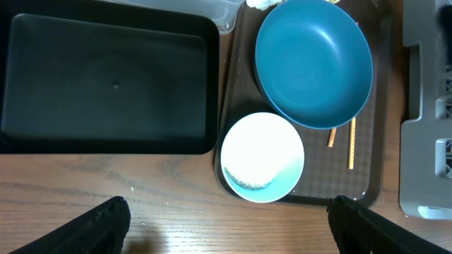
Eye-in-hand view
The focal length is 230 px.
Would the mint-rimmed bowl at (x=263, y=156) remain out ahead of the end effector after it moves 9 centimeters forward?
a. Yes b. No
a
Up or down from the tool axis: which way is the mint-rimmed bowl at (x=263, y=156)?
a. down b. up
a
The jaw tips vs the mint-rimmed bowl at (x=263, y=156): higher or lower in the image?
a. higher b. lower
b
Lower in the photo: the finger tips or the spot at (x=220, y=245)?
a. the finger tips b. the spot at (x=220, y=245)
b
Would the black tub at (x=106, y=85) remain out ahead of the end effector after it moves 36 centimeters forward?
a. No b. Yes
a
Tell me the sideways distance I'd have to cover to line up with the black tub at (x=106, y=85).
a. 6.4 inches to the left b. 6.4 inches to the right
a
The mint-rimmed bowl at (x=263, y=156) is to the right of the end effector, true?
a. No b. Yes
b
